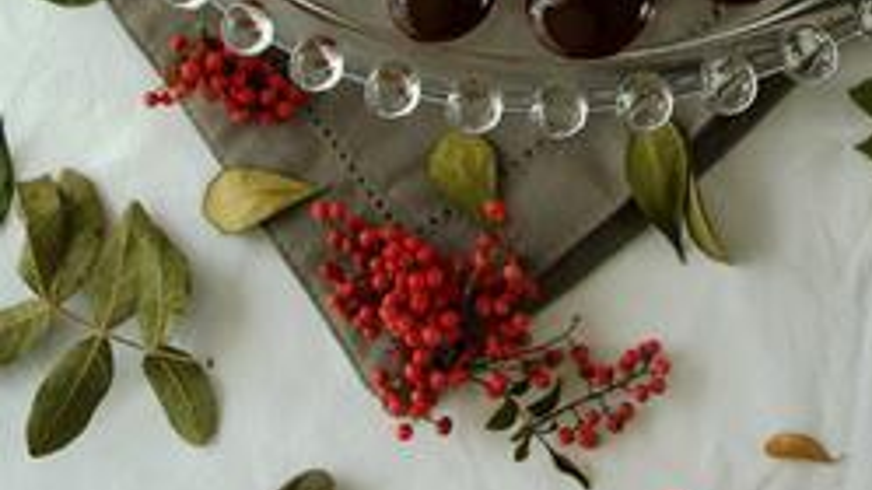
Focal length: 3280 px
How much is the width of the red berry cluster at pixel 425,306? Use millimeters.
59 mm
Depth estimate for the red berry cluster at pixel 425,306, please. Use millimeters.
908 mm
What's the distance to the beaded glass rim from the camera position? Use millimeters.
856 mm
